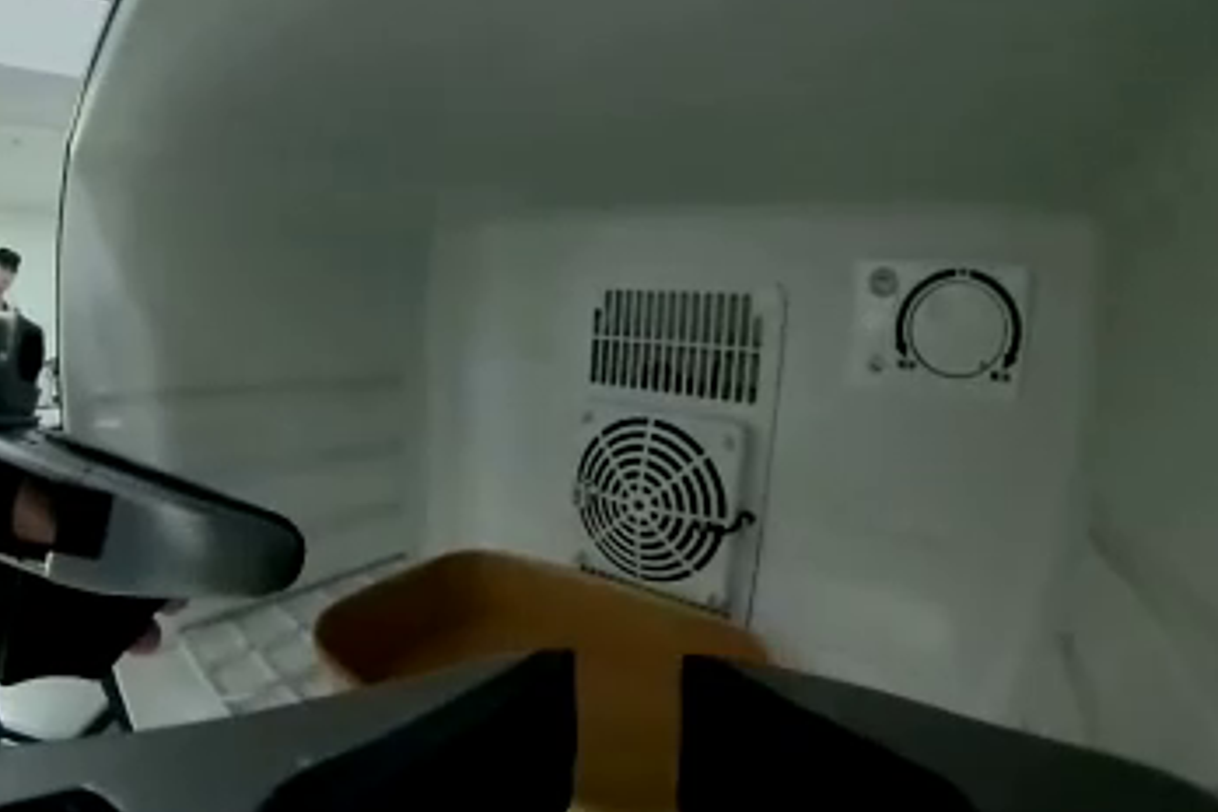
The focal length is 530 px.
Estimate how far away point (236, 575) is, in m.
0.132
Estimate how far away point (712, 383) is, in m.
0.235
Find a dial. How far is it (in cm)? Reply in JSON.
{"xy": [960, 330], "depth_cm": 17.6}
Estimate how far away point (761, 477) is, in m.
0.226
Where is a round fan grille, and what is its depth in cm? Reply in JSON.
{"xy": [659, 495], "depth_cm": 23.8}
